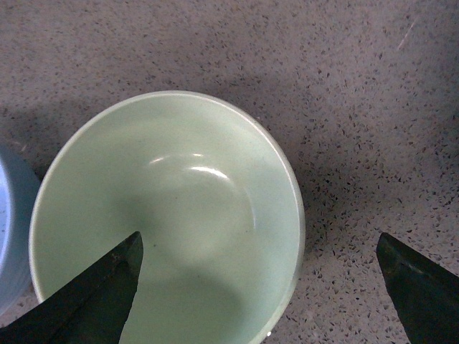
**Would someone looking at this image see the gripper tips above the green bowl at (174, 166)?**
No.

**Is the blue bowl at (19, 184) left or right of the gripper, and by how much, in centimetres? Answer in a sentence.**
I need to move sideways to line up with the blue bowl at (19, 184), and the move is 12.2 cm to the left.

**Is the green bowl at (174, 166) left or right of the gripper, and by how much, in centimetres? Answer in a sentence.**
I need to move sideways to line up with the green bowl at (174, 166), and the move is 4.3 cm to the left.

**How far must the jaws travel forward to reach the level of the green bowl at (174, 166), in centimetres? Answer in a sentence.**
Only counting the approach direction, the green bowl at (174, 166) is forward of the fingertip plane by 8.2 cm.

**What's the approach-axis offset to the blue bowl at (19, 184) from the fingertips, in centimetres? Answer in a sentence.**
The axial distance from the jaws to the blue bowl at (19, 184) is 5.5 cm.

